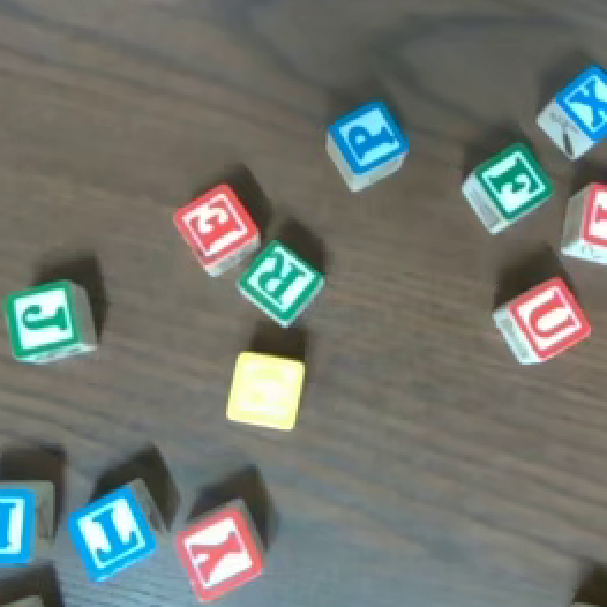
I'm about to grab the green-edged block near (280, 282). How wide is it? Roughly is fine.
3 cm
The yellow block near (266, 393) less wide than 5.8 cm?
yep
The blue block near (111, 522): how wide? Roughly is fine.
3 cm
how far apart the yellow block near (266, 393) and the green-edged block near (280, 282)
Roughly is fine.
5 cm
